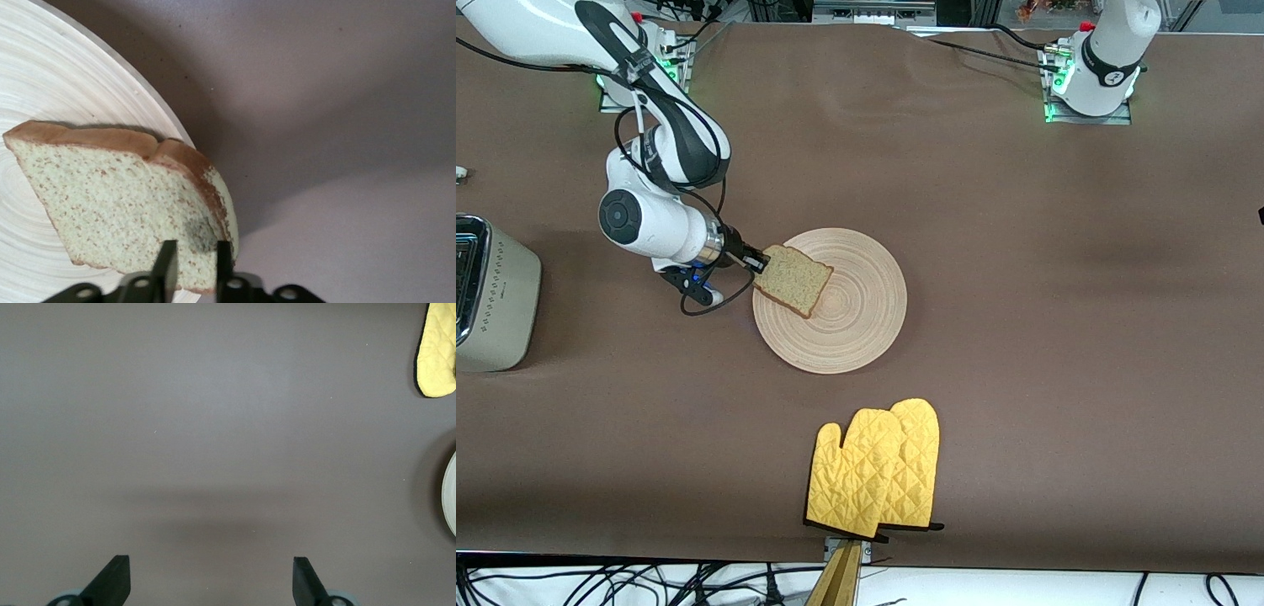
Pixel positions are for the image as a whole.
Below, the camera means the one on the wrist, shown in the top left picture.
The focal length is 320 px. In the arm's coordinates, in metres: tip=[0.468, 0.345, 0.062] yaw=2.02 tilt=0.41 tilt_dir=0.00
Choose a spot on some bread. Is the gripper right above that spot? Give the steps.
Bread: at (123, 201)
Spot straight below the gripper: (202, 248)
Gap right in the image: about -0.046 m
Gap up in the image: about 0.019 m
Image right, in the arm's axes = (cos(yaw), sin(yaw)) = (cos(2.02), sin(2.02)) = (-0.434, 0.901)
Image up, in the arm's axes = (-sin(yaw), cos(yaw)) = (-0.901, -0.434)
Move = gap right * image right + gap up * image up = -0.046 * (-0.434, 0.901) + 0.019 * (-0.901, -0.434) = (0.003, -0.050) m
New position = tip + move = (0.468, 0.345) + (0.003, -0.050) = (0.471, 0.295) m
Distance to move = sqrt(0.003^2 + (-0.050)^2) = 0.050 m
Lined up (within 0.02 m)? 0.050 >= 0.02, so no
